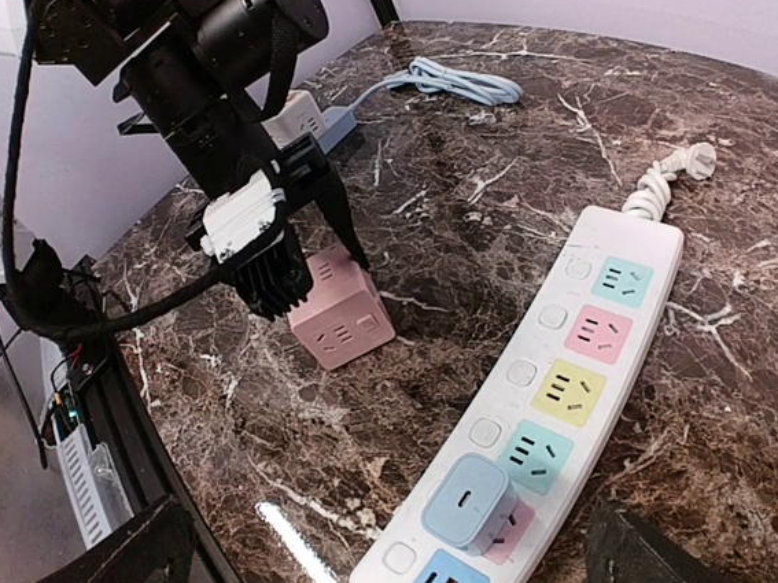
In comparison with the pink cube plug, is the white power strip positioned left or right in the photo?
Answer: right
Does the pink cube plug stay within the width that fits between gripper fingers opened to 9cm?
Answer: yes
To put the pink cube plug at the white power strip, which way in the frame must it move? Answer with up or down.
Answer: down
